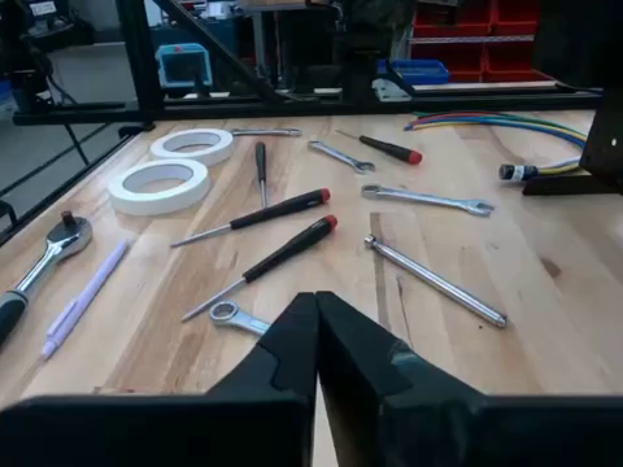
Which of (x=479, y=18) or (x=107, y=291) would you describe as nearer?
(x=107, y=291)

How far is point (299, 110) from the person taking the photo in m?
0.707

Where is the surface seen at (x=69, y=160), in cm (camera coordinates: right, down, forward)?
(-186.3, -56.5, 305.1)

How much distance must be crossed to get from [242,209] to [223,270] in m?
0.107

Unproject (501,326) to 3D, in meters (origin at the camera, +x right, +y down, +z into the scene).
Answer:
(0.127, 0.062, 0.293)

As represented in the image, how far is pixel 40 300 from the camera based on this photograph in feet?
1.052

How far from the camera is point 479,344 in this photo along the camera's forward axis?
280 millimetres

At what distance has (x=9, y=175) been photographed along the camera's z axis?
2802 millimetres

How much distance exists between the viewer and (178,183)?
49.8cm

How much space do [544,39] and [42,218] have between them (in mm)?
511

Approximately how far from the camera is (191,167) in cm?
49.4

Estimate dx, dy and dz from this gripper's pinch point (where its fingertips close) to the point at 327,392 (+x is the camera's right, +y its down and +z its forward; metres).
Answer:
(0.003, 0.014, -0.022)

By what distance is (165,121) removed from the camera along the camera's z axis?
726 millimetres

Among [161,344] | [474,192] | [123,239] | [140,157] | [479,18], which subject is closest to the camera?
[161,344]

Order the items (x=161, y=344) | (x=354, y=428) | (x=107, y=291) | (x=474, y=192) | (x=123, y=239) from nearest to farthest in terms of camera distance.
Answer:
1. (x=354, y=428)
2. (x=161, y=344)
3. (x=107, y=291)
4. (x=123, y=239)
5. (x=474, y=192)

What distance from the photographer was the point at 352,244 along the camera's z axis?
381 millimetres

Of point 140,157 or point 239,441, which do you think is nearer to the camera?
point 239,441

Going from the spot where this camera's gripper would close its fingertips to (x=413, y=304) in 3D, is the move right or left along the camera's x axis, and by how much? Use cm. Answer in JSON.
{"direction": "right", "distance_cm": 7.3}

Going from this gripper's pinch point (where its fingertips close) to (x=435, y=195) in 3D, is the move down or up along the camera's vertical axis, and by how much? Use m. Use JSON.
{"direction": "up", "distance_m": 0.060}

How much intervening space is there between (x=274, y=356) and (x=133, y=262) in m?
0.332

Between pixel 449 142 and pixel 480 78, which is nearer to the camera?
pixel 449 142

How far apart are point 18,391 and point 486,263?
0.350 meters

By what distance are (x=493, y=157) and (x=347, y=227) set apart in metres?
0.244

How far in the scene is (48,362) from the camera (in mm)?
267

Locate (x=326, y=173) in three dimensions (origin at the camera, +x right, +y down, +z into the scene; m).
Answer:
(0.016, -0.073, 0.510)

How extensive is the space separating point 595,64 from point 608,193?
0.623 feet

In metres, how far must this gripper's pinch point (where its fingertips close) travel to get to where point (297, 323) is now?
0.027
